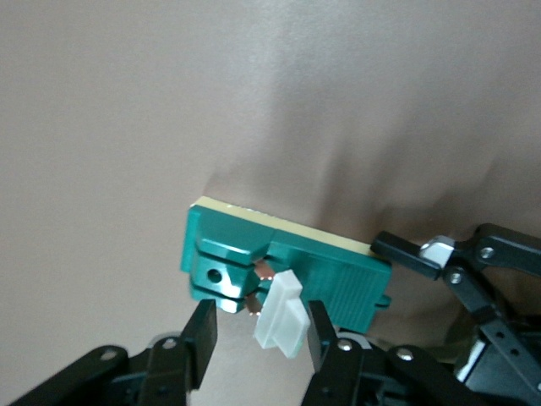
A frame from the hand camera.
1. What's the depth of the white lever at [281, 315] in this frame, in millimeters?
It's 151 millimeters away.
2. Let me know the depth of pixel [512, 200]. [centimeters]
I'd say 17.6 centimeters.
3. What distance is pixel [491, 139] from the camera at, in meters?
That's 0.169 meters.
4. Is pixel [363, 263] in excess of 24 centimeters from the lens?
No.
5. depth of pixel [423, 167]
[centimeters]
Roughly 17.9 centimeters from the viewpoint.
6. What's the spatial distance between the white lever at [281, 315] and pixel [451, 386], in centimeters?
Approximately 7.5 centimeters.
